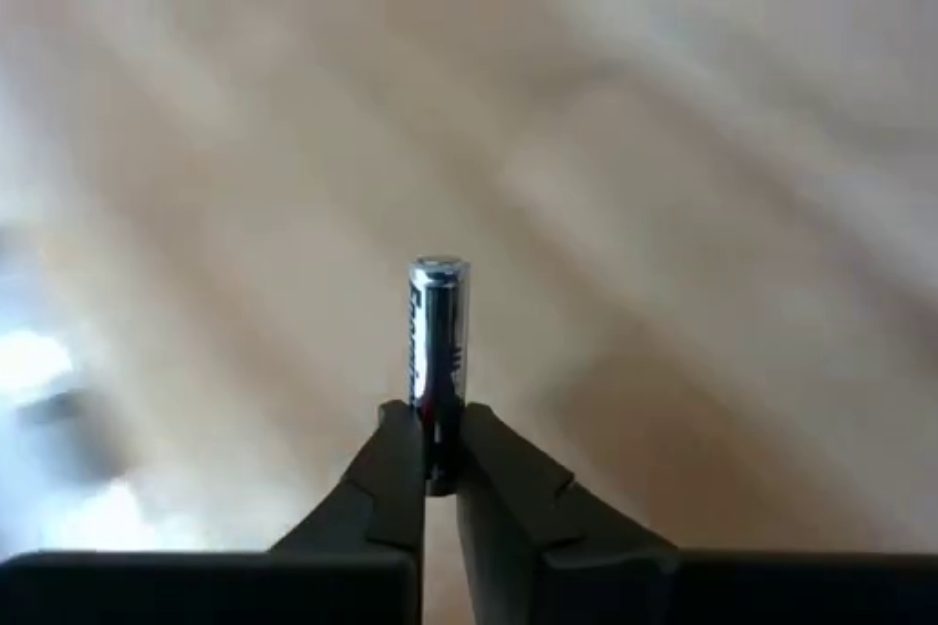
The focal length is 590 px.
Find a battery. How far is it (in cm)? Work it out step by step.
Position in the image: (437, 273)
Opposite edges: (439, 257), (439, 495)
Apparent size = 495 - 257 = 238 px
Actual size ~ 3.9 cm
Depth = focal length * actual size / apparent size = 590 * 3.9 / 238 = 9.7 cm
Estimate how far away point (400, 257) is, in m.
0.169
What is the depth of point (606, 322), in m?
0.149
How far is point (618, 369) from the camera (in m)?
0.150
